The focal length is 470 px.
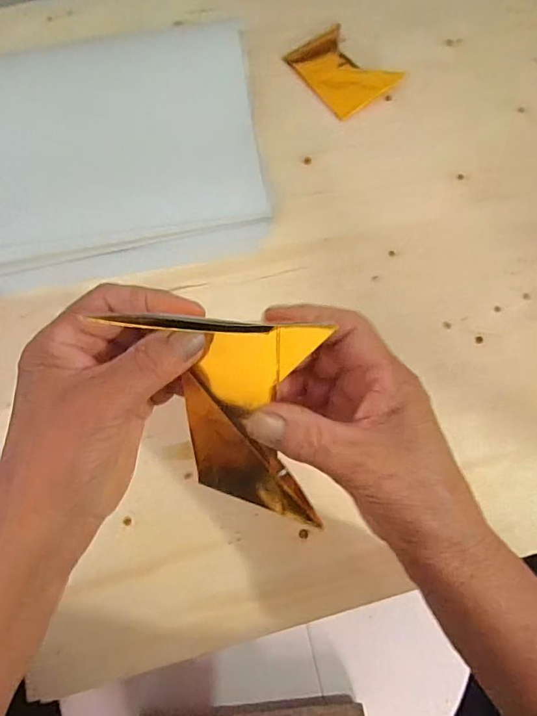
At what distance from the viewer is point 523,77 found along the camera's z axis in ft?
1.54

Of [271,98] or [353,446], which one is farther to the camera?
[271,98]

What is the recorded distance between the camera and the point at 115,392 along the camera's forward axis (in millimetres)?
201

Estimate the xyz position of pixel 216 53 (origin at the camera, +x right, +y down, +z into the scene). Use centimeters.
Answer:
(-5.0, -29.1, 45.1)

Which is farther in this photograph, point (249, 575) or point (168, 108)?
point (168, 108)

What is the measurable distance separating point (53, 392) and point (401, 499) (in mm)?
154

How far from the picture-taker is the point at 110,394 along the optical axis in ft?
0.65

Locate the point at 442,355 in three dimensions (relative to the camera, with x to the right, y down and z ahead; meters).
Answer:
(0.144, -0.002, 0.393)

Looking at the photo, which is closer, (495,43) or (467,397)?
(467,397)

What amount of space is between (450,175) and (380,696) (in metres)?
0.69

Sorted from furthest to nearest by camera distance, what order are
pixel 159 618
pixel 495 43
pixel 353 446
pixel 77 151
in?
pixel 495 43 > pixel 77 151 > pixel 159 618 > pixel 353 446

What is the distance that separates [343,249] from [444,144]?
0.494 ft

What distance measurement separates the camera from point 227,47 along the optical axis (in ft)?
1.48

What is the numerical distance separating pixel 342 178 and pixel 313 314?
0.26 metres

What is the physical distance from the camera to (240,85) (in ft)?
1.46

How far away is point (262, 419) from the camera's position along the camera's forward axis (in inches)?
7.86

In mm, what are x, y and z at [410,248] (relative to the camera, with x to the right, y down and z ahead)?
(124, -96, 413)

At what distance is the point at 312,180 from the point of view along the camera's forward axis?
1.414ft

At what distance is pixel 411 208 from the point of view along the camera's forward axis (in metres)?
0.42

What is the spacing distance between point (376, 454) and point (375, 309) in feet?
0.73

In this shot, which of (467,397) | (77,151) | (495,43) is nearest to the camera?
(467,397)

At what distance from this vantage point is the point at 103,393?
198 mm

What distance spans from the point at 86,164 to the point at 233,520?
0.33 metres
